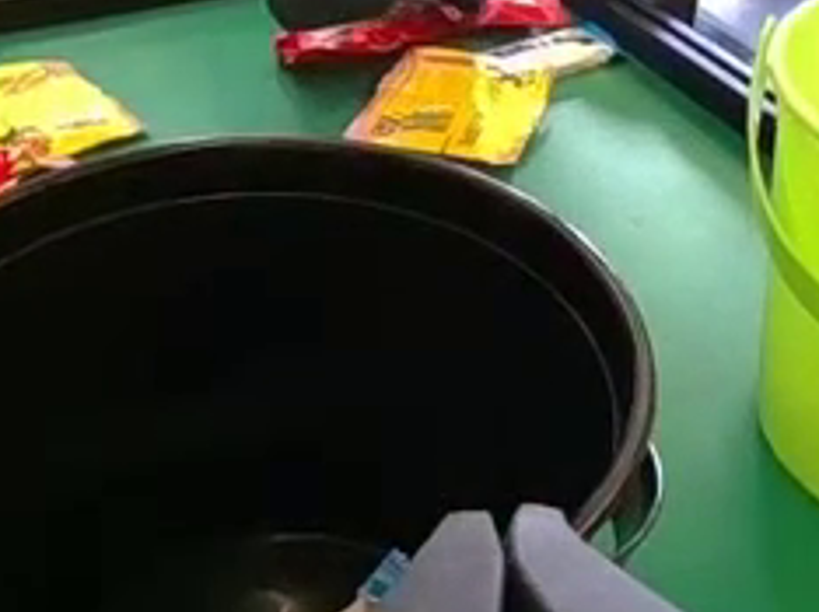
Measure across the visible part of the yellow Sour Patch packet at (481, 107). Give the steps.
True size ~ 7.4 cm
Endpoints: (380, 90), (542, 118)
Size in the image = sqrt((542 - 380)**2 + (118 - 90)**2) = 164 px
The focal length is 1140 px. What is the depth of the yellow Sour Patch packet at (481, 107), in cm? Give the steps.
Distance from the camera = focal length * true size / size in the image = 1140 * 7.4 / 164 = 51.4 cm
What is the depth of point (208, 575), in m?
0.303
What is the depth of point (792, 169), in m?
0.280
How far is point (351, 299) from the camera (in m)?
0.280
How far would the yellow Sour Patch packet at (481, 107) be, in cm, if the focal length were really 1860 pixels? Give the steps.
Distance from the camera = focal length * true size / size in the image = 1860 * 7.4 / 164 = 83.9 cm
